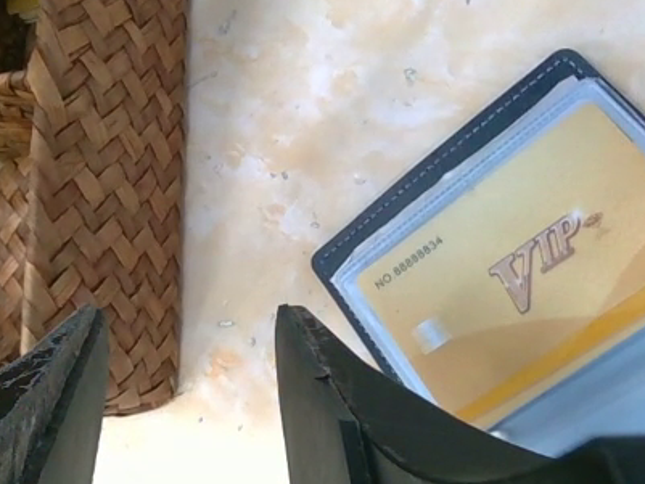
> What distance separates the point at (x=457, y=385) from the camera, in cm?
21.2 centimetres
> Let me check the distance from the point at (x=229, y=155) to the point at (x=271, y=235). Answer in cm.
3.6 centimetres
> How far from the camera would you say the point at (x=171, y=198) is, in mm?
256 millimetres
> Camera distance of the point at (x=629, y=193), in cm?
19.9 centimetres
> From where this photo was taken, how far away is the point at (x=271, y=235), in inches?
9.9 inches
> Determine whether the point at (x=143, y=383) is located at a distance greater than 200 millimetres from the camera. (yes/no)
yes
